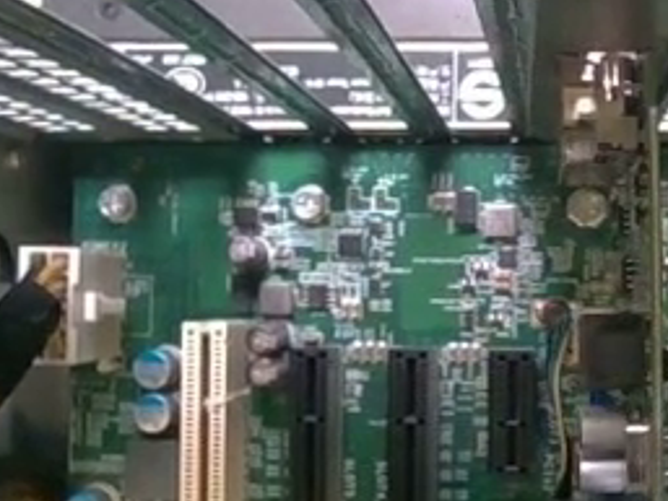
Input: What is the true 3D distance from point (240, 253) to point (497, 237) (millimetres)? Tell me briefly.
Output: Estimated: 53 millimeters.
Input: Find the real distance, not the image one, between point (214, 237) and point (518, 497). Report lengths in millimetres. Tell me briefly.
Output: roughly 85 millimeters
Input: Depth of point (497, 237) from the viewer (millimetres)? Tell me briefly.
Output: Estimated at 214 millimeters.
Input: What's the distance between point (206, 151) and point (310, 486) (millimetres)? Answer in a sentence.
Output: I get 75 millimeters.
Input: Depth reading at point (310, 486) (millimetres)? Tell me briefly.
Output: 216 millimeters, roughly.
